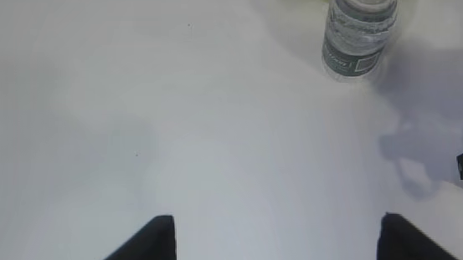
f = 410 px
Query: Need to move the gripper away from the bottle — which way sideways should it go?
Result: Left.
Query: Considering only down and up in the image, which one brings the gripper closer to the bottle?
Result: Up.
